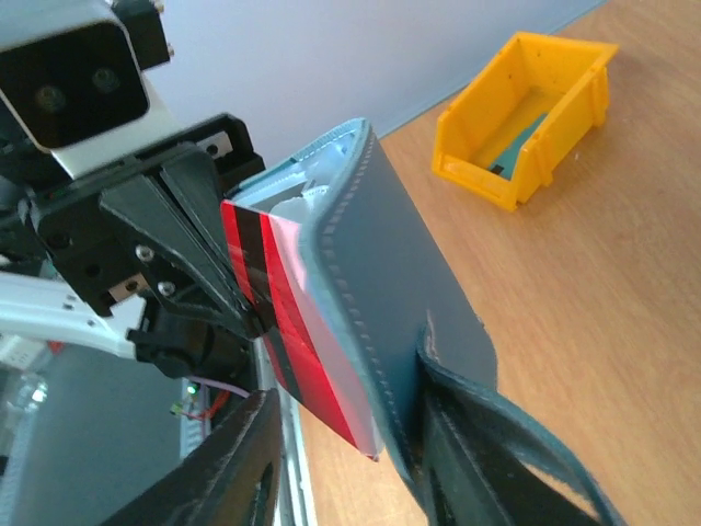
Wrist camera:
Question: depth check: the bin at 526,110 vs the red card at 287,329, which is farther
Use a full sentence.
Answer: Between the red card at 287,329 and the bin at 526,110, the one that lies farther from the camera is the bin.

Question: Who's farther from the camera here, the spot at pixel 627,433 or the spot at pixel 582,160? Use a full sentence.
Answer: Between the spot at pixel 627,433 and the spot at pixel 582,160, the one lying at greater depth is the spot at pixel 582,160.

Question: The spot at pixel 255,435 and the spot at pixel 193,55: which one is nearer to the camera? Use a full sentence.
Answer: Between the spot at pixel 255,435 and the spot at pixel 193,55, the lens is nearest to the spot at pixel 255,435.

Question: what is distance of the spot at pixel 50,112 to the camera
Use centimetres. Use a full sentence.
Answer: The spot at pixel 50,112 has a depth from the camera of 14.3 cm.

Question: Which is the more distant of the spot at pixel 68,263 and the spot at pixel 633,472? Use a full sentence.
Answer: As for the spot at pixel 68,263 and the spot at pixel 633,472, the farther away is the spot at pixel 633,472.

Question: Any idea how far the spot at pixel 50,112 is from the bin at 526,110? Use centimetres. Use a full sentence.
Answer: A straight line from the spot at pixel 50,112 to the bin at 526,110 would be 51.2 cm long.

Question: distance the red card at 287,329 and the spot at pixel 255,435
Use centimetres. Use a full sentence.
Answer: The Euclidean distance from the red card at 287,329 to the spot at pixel 255,435 measures 5.9 cm.

